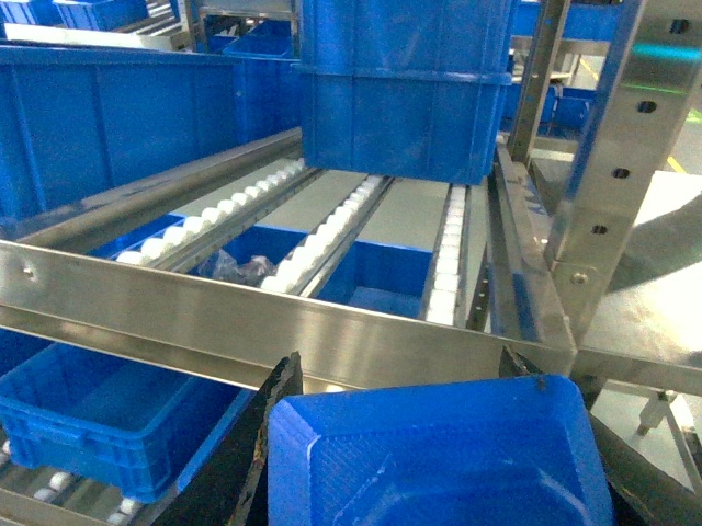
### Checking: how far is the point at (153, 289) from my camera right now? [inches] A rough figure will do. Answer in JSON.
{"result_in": 14}

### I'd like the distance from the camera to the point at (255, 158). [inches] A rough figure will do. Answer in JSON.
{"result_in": 31}

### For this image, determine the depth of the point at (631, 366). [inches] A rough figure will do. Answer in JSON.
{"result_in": 18}

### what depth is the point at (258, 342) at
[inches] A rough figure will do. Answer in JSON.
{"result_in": 14}

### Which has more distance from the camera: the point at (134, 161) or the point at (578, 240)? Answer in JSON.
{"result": "point at (134, 161)"}

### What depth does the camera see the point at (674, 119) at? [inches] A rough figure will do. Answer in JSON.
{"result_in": 12}

